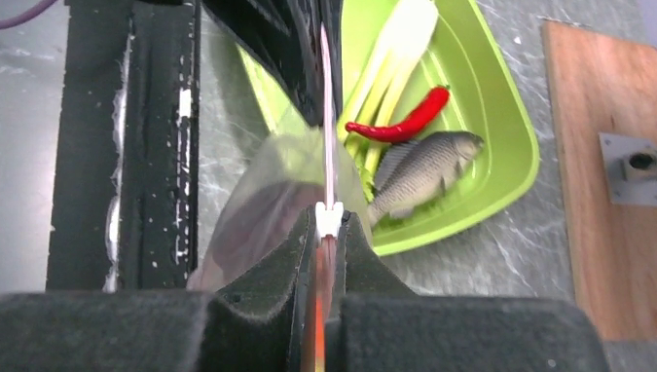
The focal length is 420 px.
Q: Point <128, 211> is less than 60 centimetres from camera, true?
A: yep
